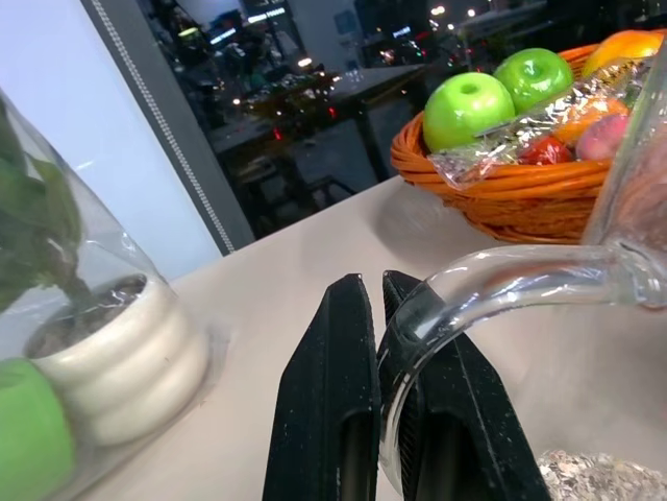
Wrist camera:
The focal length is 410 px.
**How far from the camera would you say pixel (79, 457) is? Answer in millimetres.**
200

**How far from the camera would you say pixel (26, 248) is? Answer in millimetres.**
188

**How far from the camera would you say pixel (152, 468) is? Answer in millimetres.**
223

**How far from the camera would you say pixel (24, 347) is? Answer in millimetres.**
193

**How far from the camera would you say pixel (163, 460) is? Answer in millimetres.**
225

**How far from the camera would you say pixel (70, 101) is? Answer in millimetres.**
517

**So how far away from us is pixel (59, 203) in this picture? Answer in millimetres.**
201

